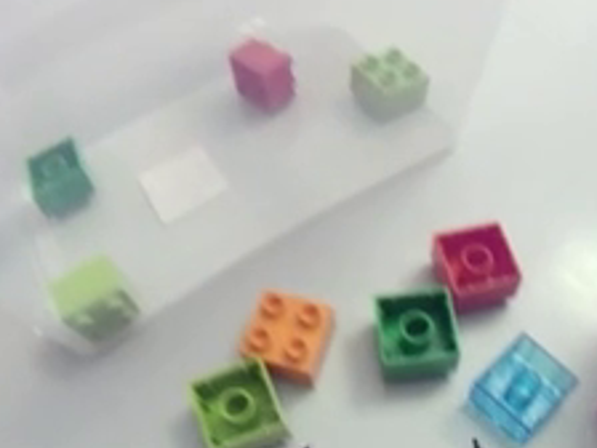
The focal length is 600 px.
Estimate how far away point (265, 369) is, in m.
0.24
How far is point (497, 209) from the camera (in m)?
0.30
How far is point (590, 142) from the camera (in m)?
0.32
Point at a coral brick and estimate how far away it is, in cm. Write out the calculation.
Pixel: (289, 334)
Edges: (251, 323), (327, 348)
Apparent size = sqrt((327 - 251)^2 + (348 - 323)^2) = 80 px
Actual size: about 3.4 cm
Distance = focal length * actual size / apparent size = 600 * 3.4 / 80 = 25.5 cm
